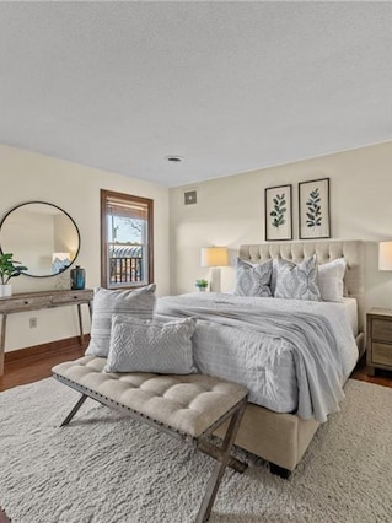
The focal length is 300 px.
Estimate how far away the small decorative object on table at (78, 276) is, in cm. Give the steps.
Opposite edges: (77, 265), (77, 290)
Actual size ≈ 32.7 cm
Size in pixels = 290 - 265 = 25 px
Depth = focal length × actual size / size in pixels = 300 × 32.7 / 25 = 392.4 cm
